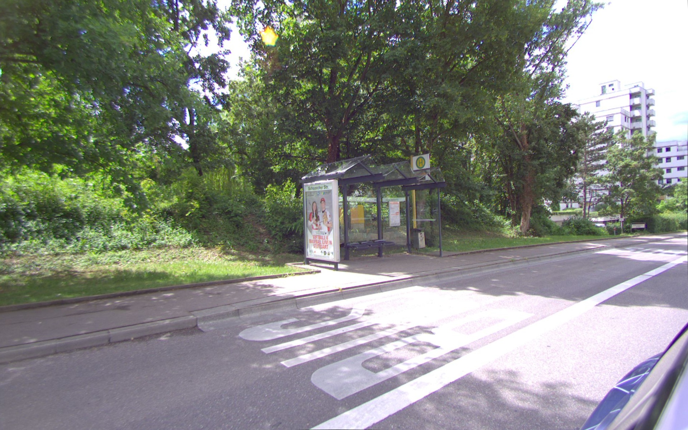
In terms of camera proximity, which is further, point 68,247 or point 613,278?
point 68,247

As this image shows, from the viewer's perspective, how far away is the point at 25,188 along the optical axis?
35.1ft

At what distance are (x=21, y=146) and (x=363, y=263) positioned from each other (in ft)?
26.7

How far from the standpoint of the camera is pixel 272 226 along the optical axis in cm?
1411

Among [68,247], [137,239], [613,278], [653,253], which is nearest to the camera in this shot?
[613,278]

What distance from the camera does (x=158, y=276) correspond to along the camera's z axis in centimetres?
764

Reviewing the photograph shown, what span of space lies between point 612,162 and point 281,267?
36996mm

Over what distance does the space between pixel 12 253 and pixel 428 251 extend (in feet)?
39.3

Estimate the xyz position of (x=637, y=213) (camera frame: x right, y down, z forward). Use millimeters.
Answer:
(28198, 195, 33673)

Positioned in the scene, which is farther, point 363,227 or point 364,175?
point 363,227

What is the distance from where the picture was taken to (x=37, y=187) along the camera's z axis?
11.0 metres

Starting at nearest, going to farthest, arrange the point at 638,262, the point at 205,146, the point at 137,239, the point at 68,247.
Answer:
1. the point at 68,247
2. the point at 137,239
3. the point at 638,262
4. the point at 205,146

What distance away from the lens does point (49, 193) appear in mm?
10807

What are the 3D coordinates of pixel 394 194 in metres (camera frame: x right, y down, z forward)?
(3.98, -1.14, 25.63)

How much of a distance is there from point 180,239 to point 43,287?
16.3 feet

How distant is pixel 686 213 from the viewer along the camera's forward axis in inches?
1739

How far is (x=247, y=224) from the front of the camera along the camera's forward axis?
14.0m

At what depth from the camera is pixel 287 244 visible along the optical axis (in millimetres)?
12886

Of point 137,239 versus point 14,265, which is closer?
point 14,265

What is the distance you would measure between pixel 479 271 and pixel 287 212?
7593mm

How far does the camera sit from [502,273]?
9193mm

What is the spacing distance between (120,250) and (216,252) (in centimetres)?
266

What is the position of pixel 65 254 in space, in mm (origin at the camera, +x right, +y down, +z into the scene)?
(-7364, 1139, 9574)
